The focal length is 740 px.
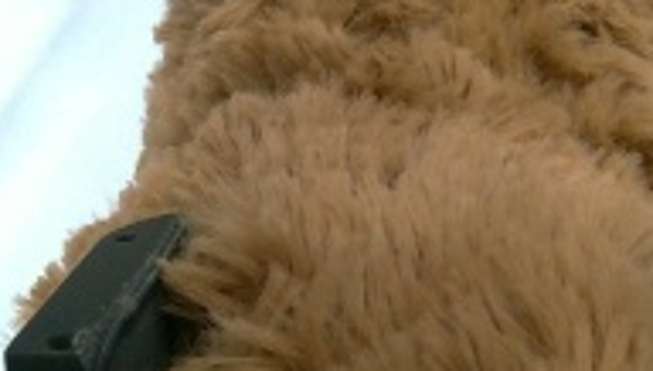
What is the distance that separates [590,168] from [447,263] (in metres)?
0.029

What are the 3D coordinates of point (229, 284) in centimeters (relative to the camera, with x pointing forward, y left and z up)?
(8.7, 1.1, -1.2)

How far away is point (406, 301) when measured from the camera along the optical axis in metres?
0.081

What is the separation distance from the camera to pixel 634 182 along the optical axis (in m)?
0.103

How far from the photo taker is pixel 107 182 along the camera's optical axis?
22.9 cm

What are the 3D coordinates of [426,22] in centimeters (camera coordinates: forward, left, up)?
(11.4, -1.5, 2.5)

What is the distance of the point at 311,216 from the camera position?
0.290ft

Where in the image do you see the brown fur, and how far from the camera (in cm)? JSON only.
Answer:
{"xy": [443, 66], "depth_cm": 10.9}

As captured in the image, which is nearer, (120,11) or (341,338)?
(341,338)

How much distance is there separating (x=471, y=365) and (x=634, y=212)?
3.2 cm

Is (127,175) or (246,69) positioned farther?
(127,175)

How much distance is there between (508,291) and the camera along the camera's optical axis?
0.080 m

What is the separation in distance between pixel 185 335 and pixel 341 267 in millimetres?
20

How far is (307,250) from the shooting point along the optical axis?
8.6 centimetres

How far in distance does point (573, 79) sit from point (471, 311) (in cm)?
4.9

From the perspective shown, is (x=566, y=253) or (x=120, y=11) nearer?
(x=566, y=253)

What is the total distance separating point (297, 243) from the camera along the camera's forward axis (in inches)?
3.41

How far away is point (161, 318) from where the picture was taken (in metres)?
0.085
